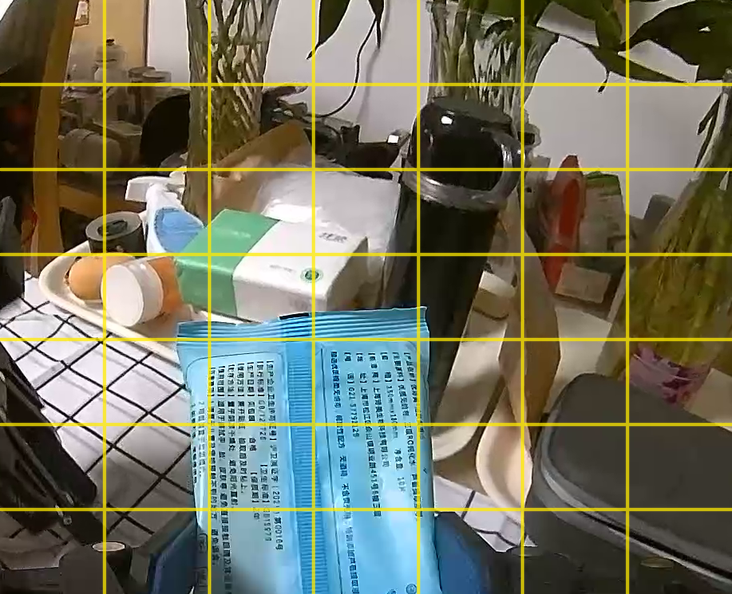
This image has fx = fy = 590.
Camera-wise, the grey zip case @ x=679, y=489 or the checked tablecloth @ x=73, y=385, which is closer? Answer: the grey zip case
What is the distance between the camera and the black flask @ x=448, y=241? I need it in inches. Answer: 14.0in
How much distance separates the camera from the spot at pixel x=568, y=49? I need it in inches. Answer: 34.7in
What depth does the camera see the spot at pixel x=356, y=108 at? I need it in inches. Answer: 43.5in
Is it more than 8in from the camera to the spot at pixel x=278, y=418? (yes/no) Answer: no
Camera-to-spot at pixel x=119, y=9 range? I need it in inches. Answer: 47.3in
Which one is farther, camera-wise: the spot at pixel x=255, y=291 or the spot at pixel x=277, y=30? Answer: the spot at pixel x=277, y=30
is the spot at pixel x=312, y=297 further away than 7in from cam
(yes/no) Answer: yes
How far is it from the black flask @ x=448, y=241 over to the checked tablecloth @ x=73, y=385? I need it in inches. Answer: 12.1in
